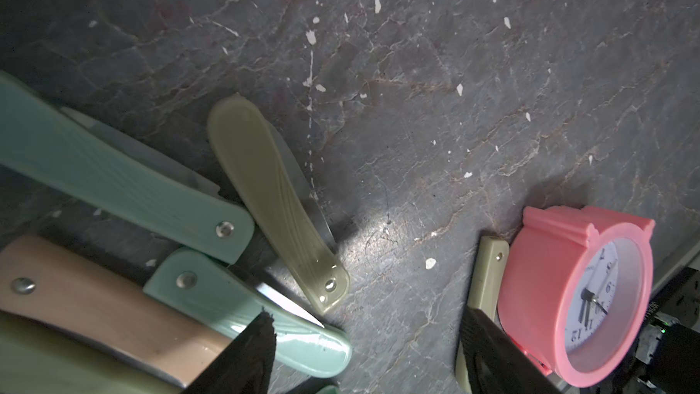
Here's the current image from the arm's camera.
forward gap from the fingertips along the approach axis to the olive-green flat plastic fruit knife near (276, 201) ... 3.3 cm
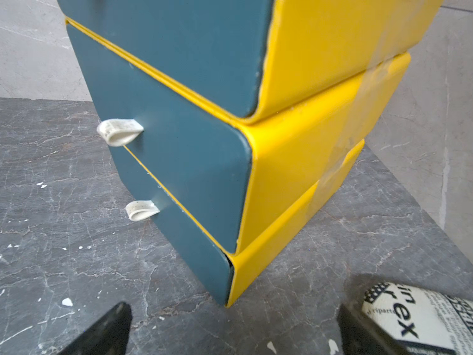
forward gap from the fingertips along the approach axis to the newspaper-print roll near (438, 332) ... 2.8 cm
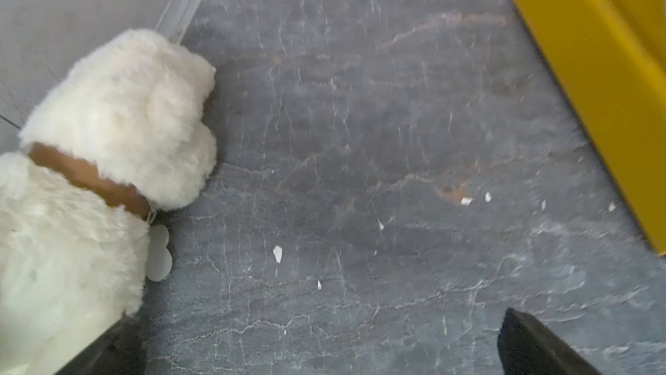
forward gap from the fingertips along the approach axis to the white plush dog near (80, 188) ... 10.1 cm
